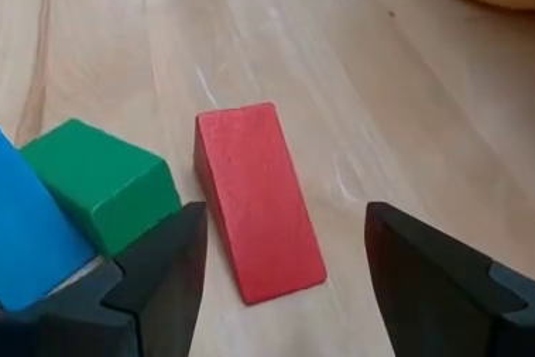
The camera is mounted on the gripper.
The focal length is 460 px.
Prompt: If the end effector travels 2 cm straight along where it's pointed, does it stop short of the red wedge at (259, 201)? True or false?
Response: true

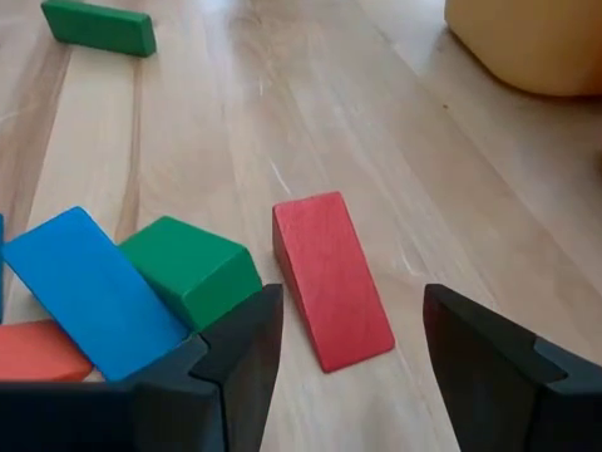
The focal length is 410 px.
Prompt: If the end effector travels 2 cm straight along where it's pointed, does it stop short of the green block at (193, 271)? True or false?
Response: true

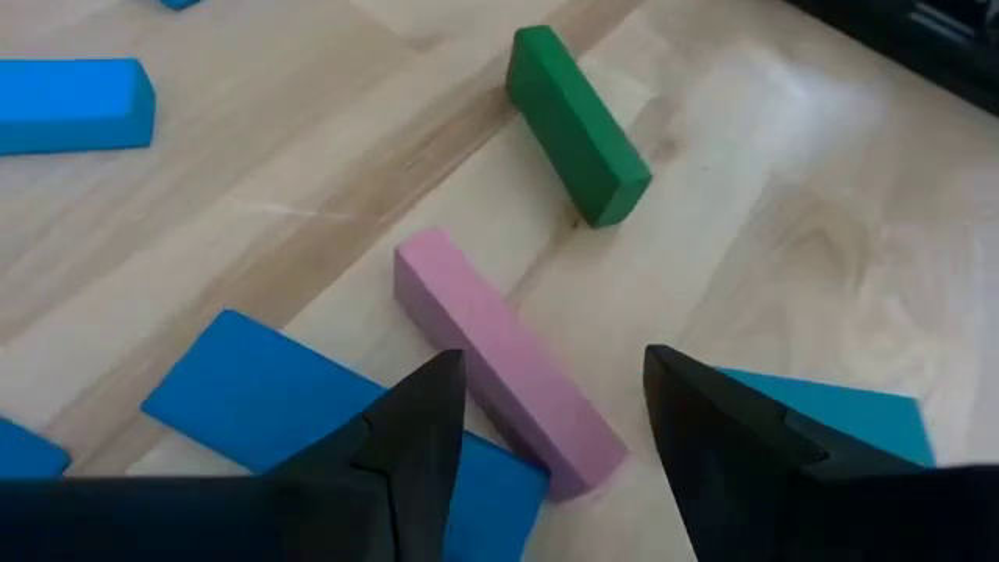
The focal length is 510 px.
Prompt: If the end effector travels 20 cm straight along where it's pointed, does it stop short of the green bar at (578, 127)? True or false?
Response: false

